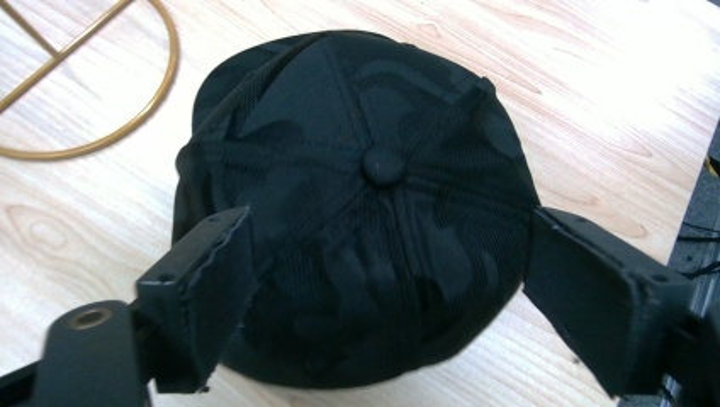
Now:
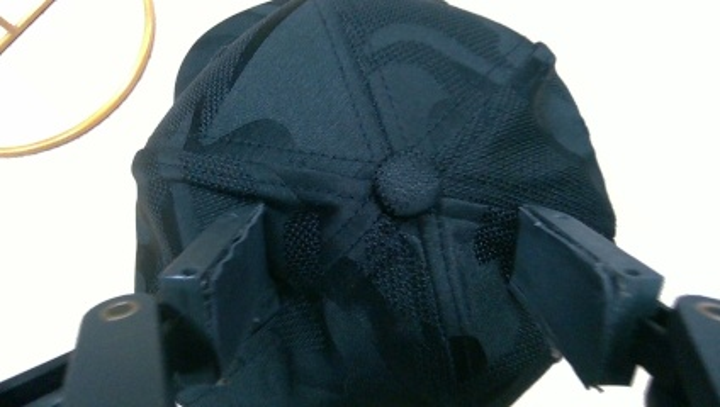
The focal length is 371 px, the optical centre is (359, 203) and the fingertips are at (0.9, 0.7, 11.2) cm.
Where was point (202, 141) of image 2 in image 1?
[237, 135]
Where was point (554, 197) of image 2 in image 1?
[489, 183]
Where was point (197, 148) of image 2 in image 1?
[233, 139]
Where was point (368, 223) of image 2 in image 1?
[356, 190]
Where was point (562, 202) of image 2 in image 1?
[496, 187]
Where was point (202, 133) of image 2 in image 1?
[238, 129]
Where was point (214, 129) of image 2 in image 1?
[247, 127]
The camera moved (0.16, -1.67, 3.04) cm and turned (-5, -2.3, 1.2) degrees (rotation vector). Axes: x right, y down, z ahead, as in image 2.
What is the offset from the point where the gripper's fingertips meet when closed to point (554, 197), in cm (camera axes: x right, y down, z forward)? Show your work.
In image 1: (489, 183)
Lens distortion: small
Corrected for the turn = (489, 183) rotated by (5, 2.3, -1.2) degrees = (506, 147)
Parallax in y = 147 - 197 = -50 px
Pixels from centre = 147 - 203 = -56 px
Depth = (focal length · move down - pixels from centre · move ahead) / parallax = (371 · (-1.67) - (-56) · 3.04) / (-50) = (-619.57 - (-170.24)) / (-50) = -449.33 / (-50) = 9.0 cm
Right of the camera = (x - centre x) · depth / focal length = (554 - 359) · 9.0 / 371 = 4.7 cm
Down from the camera = (y - centre y) · depth / focal length = (197 - 203) · 9.0 / 371 = -0.1 cm
From the fingertips = (right, down, depth) - fingertips = (4.7, -0.1, 9.0) - (0.9, 0.7, 11.2) = (3.8, -0.8, -2.2) cm
Between the fingers? maybe
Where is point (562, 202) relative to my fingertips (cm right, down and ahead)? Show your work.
In image 1: (496, 187)
Lens distortion: small
Corrected for the turn = (496, 187) rotated by (5, 2.3, -1.2) degrees = (514, 151)
Parallax in y = 151 - 202 = -51 px
Pixels from centre = 151 - 203 = -52 px
Depth = (focal length · move down - pixels from centre · move ahead) / parallax = (371 · (-1.67) - (-52) · 3.04) / (-51) = (-619.57 - (-158.08)) / (-51) = -461.49 / (-51) = 9.0 cm
Right of the camera = (x - centre x) · depth / focal length = (562 - 359) · 9.0 / 371 = 4.9 cm
Down from the camera = (y - centre y) · depth / focal length = (202 - 203) · 9.0 / 371 = 0.0 cm
From the fingertips = (right, down, depth) - fingertips = (4.9, 0.0, 9.0) - (0.9, 0.7, 11.2) = (4.0, -0.7, -2.2) cm
Between the fingers? maybe
